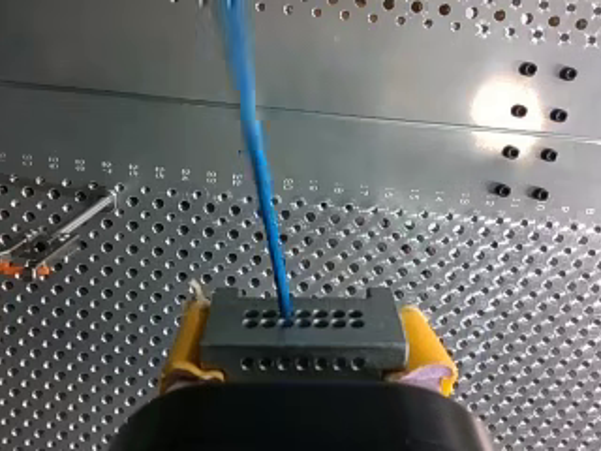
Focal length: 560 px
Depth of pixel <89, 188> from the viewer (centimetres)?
44.0 cm
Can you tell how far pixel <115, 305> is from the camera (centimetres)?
46.7 cm
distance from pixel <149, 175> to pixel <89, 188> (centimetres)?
4.8 cm
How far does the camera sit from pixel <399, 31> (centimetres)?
41.3 cm
